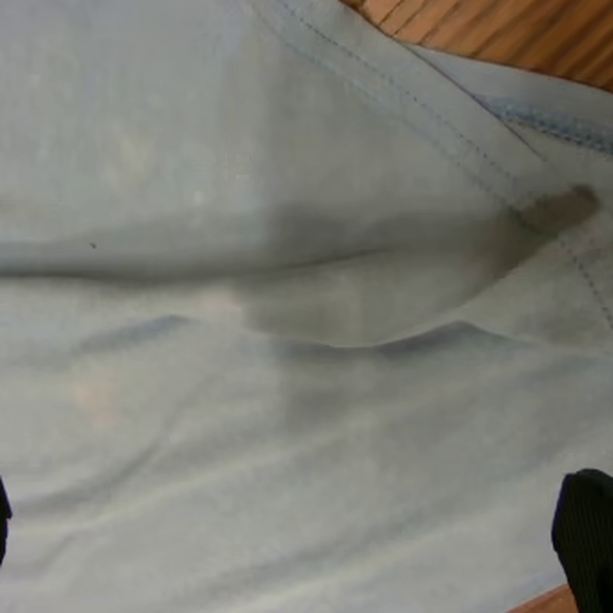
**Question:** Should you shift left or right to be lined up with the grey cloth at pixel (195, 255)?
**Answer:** Left, I think.

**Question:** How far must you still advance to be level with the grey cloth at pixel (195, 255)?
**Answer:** Approximately 11.2 centimetres.

